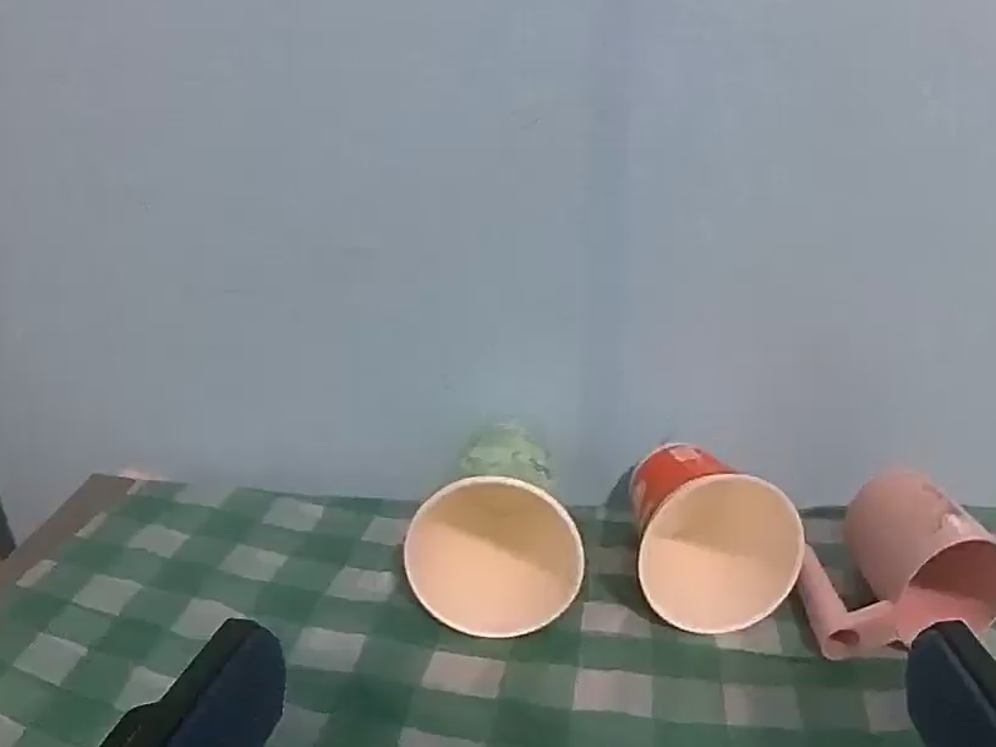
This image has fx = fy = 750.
(1) If a robot that mixes up left and right were told to grab the one on the left in this view, which of the green paper cup at (x=490, y=549) or the orange paper cup at (x=721, y=543) would it grab?
Solution: The orange paper cup.
(2) If the image were flipped left-to-right, on which side of the pink mug at (x=925, y=554) would the green paper cup at (x=490, y=549) be, right or left?
Solution: Right.
(3) After img = np.fliplr(img), which side of the pink mug at (x=925, y=554) is the orange paper cup at (x=721, y=543) on, right or left?
Solution: Right.
